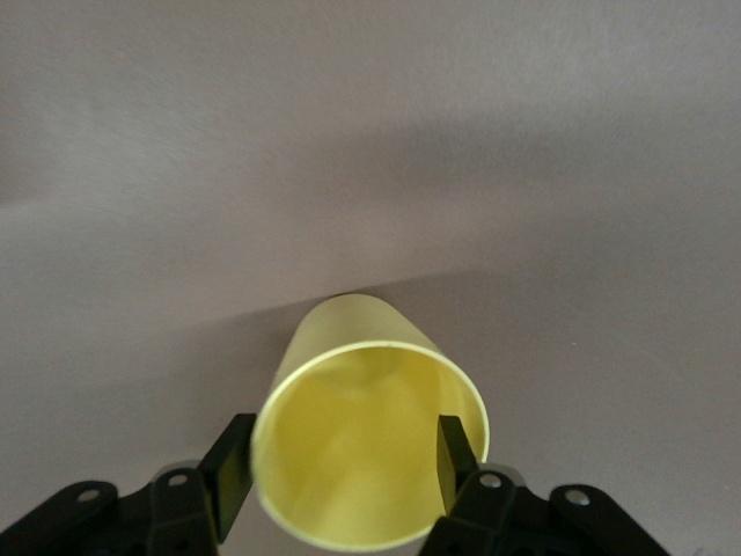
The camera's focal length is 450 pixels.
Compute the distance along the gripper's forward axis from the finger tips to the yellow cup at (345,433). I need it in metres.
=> 0.028 m
